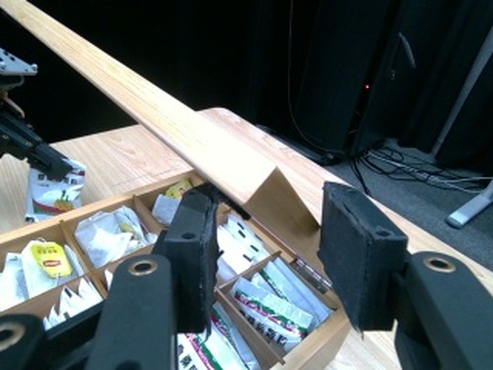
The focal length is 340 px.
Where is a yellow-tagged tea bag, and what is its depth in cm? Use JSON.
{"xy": [48, 252], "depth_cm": 27.5}
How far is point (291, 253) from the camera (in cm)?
29.6
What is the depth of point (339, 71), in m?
1.550
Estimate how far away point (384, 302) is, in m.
0.075
